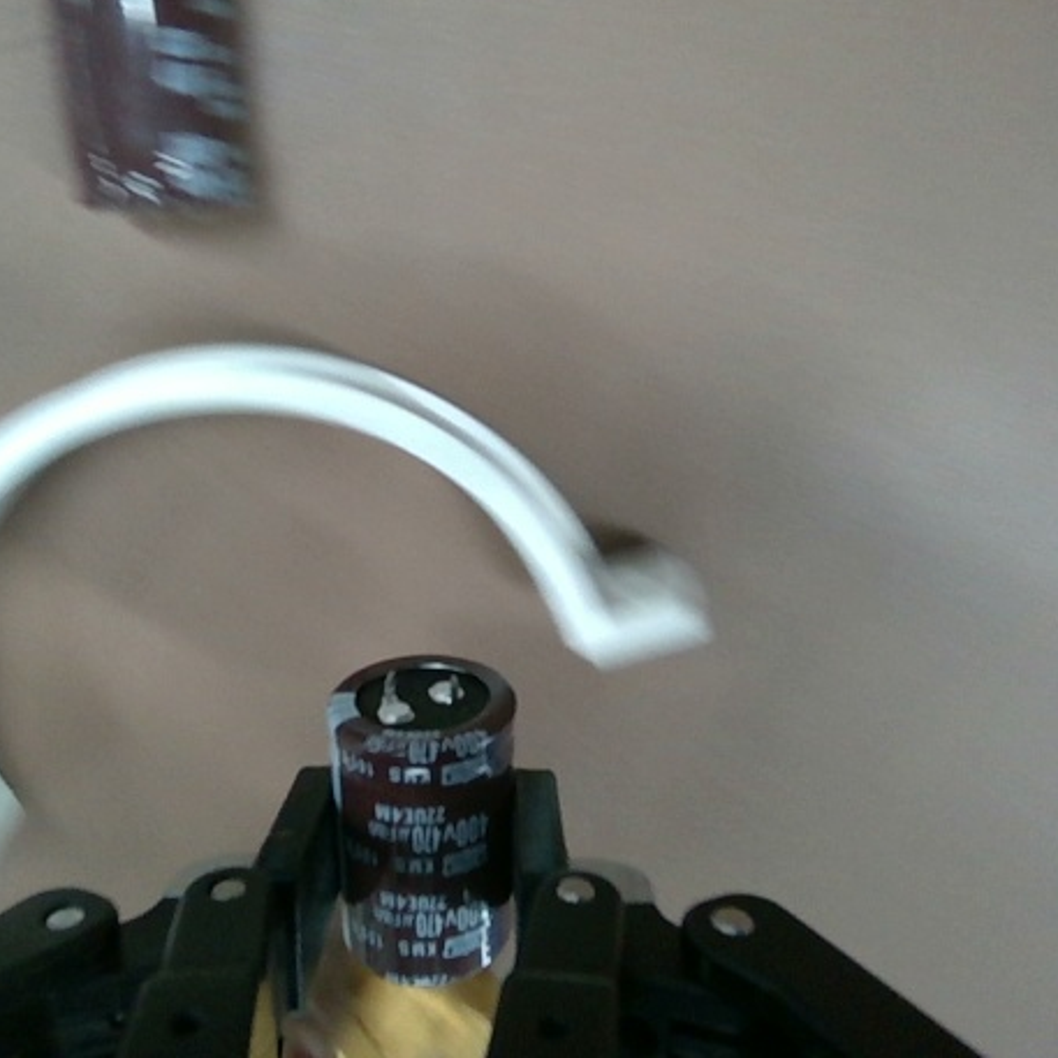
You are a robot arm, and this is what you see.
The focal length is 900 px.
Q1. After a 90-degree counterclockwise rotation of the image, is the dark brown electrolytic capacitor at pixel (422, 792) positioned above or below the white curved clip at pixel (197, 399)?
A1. Above

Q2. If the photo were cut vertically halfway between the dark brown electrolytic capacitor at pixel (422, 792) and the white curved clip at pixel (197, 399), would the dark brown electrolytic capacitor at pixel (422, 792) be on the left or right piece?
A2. Right

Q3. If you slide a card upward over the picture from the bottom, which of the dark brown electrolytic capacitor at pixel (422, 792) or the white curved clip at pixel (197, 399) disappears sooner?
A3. The dark brown electrolytic capacitor

